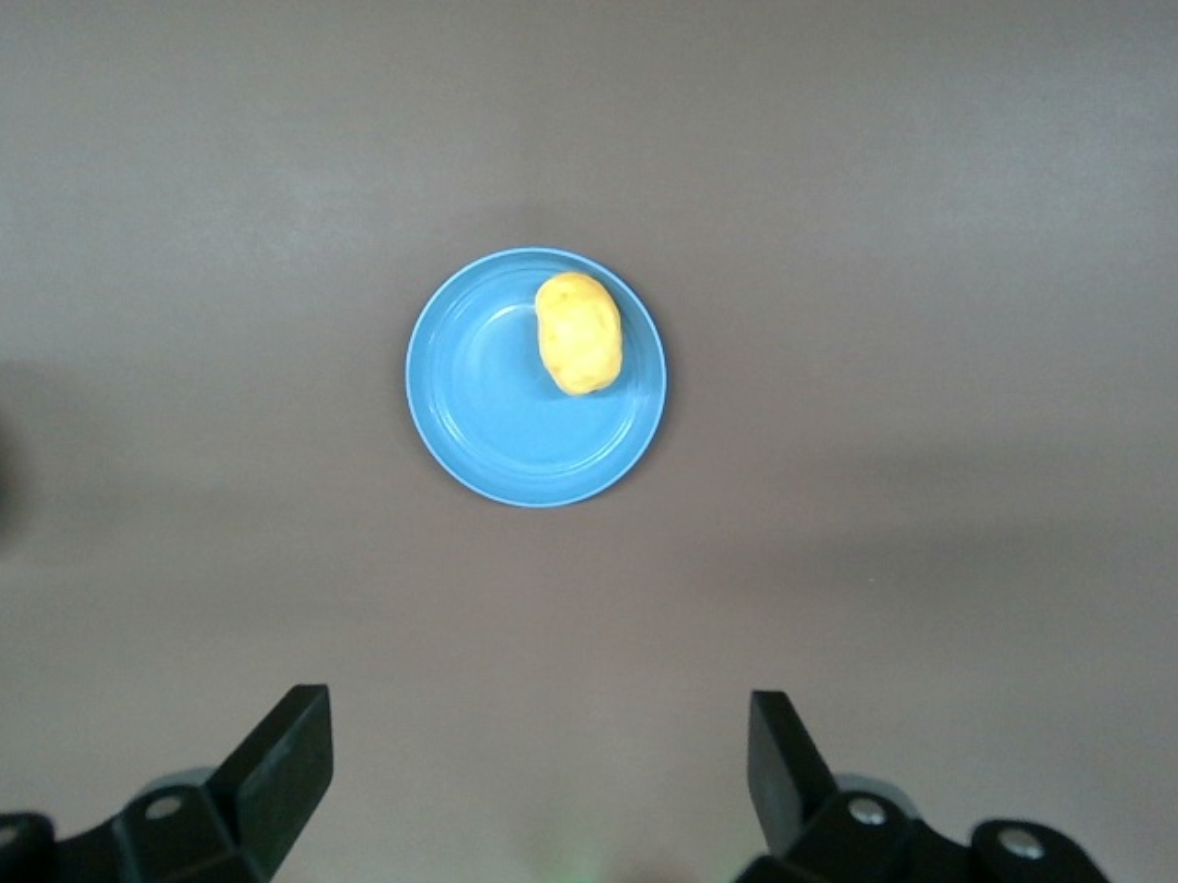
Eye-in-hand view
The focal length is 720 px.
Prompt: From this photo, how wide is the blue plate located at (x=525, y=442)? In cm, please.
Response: 20.0 centimeters wide.

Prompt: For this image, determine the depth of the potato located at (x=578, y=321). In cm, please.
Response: Close to 50.6 centimeters.

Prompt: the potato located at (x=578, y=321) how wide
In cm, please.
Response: Roughly 6.0 centimeters.

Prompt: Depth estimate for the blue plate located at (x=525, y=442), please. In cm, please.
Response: Roughly 57.3 centimeters from the viewpoint.

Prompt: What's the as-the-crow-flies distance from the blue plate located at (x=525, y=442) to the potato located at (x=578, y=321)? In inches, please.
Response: I get 4.6 inches.

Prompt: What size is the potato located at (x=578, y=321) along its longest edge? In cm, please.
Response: It measures roughly 8.8 centimeters.

